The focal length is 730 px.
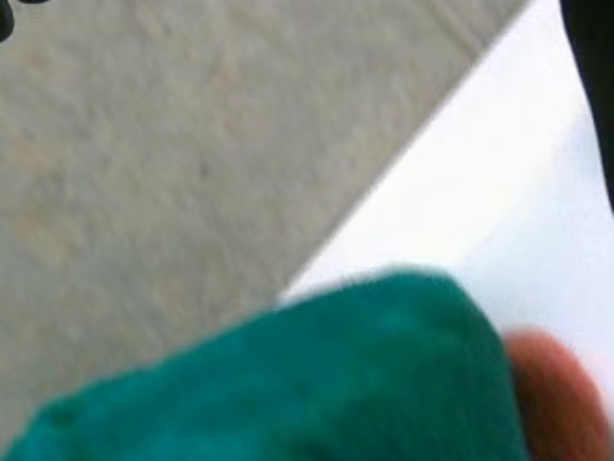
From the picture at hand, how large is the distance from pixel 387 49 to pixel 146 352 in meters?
0.27

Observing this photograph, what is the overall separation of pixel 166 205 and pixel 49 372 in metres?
0.13

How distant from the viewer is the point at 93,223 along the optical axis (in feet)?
1.48

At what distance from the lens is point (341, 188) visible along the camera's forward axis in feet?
1.70

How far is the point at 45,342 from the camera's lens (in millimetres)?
449

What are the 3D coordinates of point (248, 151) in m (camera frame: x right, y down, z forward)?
(-0.040, -0.053, 0.487)

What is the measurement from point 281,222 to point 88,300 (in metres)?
0.14

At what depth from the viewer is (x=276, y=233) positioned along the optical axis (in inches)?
19.77

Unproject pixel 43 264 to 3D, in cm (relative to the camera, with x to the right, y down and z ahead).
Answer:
(-16.3, 2.1, 44.3)

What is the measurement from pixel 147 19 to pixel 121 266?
0.519ft

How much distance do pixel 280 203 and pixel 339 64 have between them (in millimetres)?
106

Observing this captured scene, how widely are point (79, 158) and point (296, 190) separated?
14.8 centimetres

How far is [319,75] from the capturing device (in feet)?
1.65

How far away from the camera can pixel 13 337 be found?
0.44m

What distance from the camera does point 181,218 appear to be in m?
0.47

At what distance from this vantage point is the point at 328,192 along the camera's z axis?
20.30 inches

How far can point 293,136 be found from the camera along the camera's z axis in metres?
0.50

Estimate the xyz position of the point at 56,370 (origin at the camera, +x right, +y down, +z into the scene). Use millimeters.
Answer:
(-159, 89, 454)
